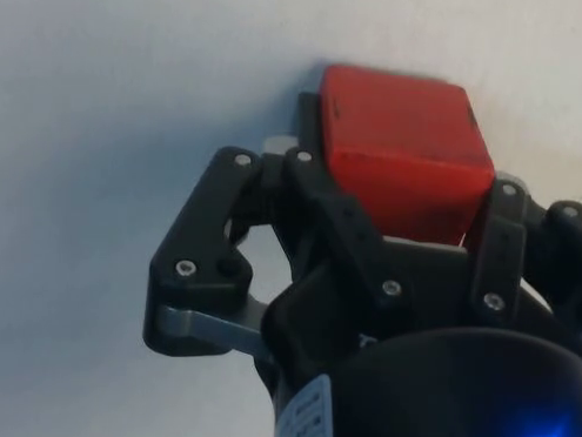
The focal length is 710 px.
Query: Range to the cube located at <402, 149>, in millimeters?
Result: 214 mm from the camera.
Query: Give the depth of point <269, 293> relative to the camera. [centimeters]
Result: Point <269, 293> sits about 32.8 cm away.
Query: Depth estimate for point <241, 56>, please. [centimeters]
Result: The camera is 25.1 cm from point <241, 56>.
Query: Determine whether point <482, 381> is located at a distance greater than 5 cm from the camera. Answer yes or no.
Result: yes
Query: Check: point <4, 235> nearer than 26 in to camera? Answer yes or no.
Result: yes
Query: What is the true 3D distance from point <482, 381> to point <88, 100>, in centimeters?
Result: Estimated: 19.3 cm.
